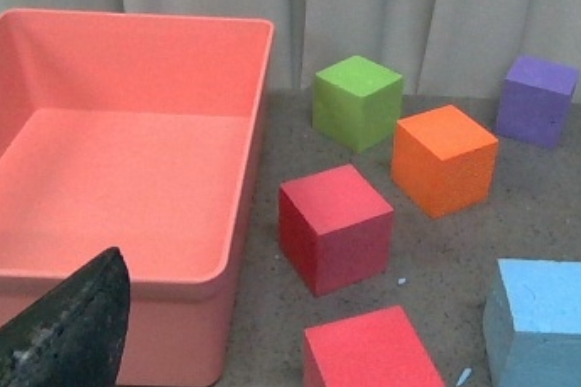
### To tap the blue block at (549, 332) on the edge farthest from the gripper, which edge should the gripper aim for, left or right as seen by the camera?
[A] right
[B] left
A

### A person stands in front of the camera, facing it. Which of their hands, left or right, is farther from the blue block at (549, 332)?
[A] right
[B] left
A

